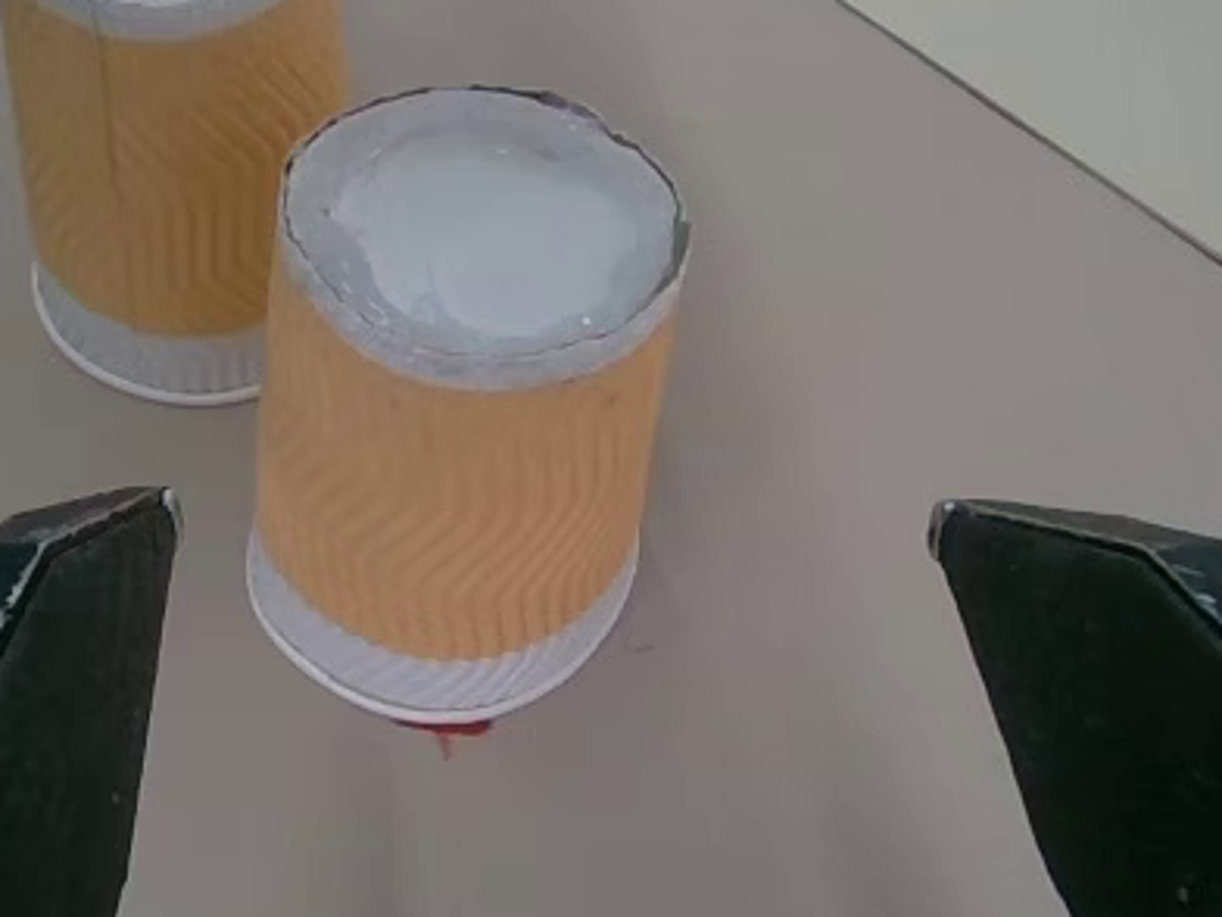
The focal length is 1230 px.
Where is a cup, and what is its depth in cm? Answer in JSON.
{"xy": [169, 10], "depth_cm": 19.3}
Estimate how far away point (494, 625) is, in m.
0.20
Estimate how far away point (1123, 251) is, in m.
0.30
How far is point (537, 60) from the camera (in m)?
0.33
